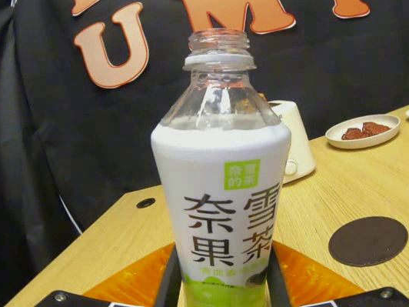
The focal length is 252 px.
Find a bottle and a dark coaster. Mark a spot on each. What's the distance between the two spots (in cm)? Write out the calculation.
Bottle: pixel (223, 199), depth: about 8.7 cm
Dark coaster: pixel (369, 240), depth: about 21.7 cm
Offset in the image plane: about 18.5 cm
Depth offset = 21.7 - 8.7 = 13.0 cm
Straight-line distance = sqrt(offset in the image plane^2 + depth offset^2) = sqrt(18.5^2 + 13.0^2) = 22.6 cm
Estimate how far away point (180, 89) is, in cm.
69.5
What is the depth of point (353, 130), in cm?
56.8
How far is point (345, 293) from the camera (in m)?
0.08
